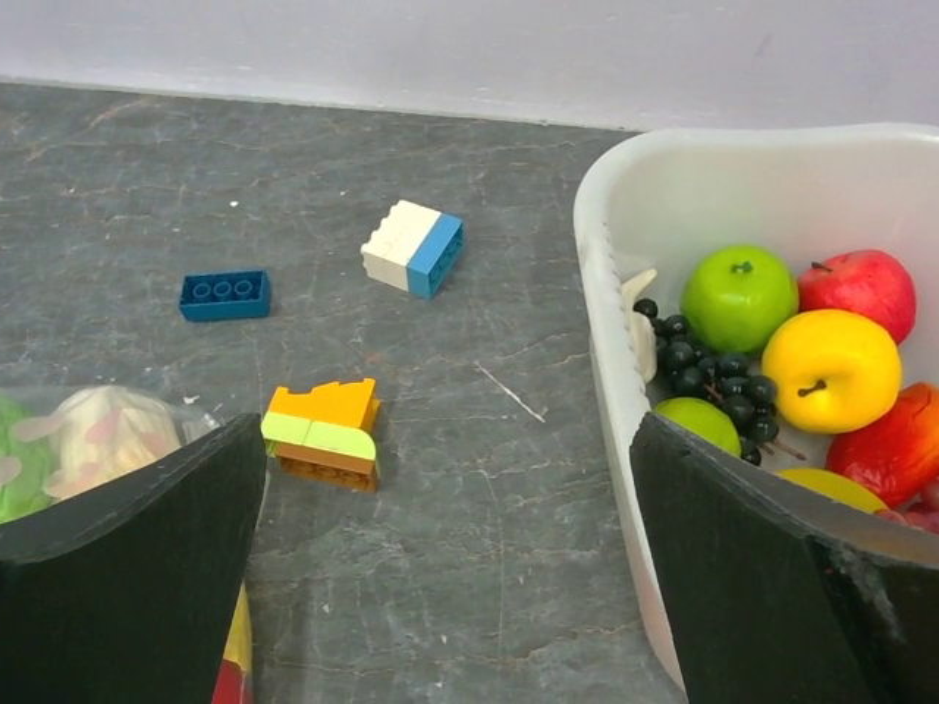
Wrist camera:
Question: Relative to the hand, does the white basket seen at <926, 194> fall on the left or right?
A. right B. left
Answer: A

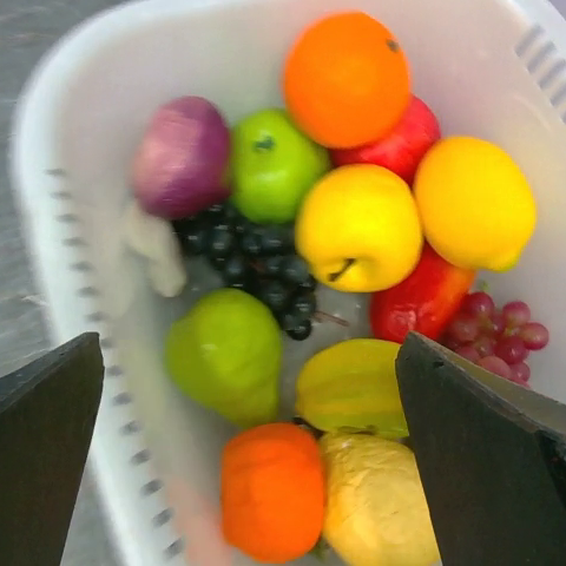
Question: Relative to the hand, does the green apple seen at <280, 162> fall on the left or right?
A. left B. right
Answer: B

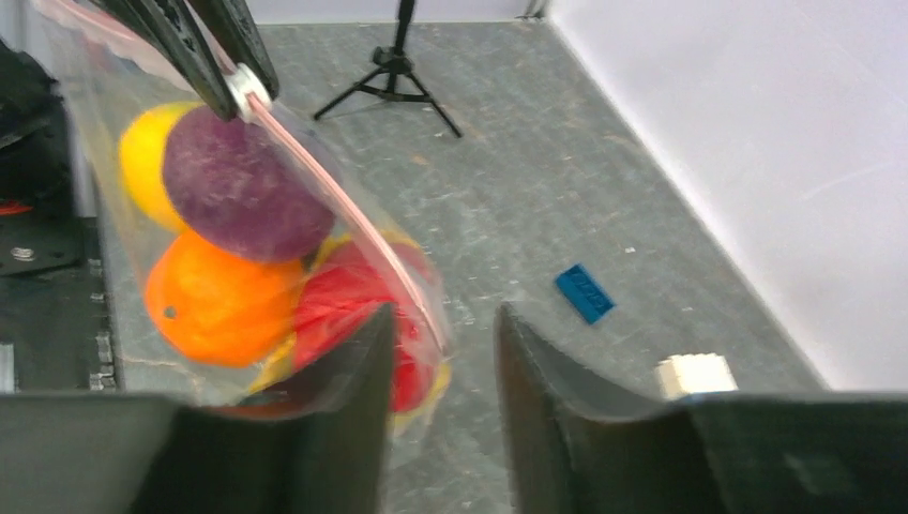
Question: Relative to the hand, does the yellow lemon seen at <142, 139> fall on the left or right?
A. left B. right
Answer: A

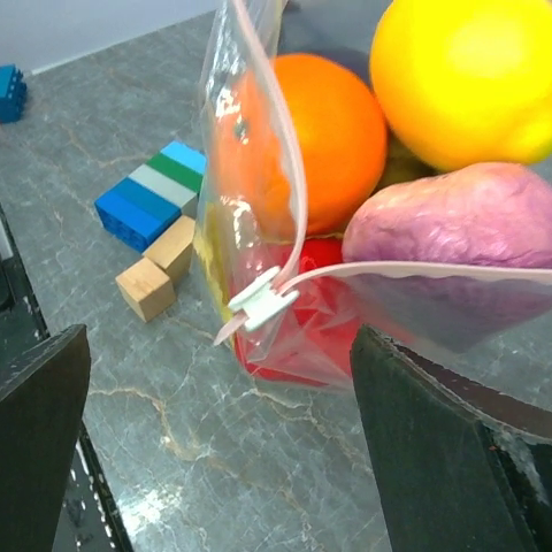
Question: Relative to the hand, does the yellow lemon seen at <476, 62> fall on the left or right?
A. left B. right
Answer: B

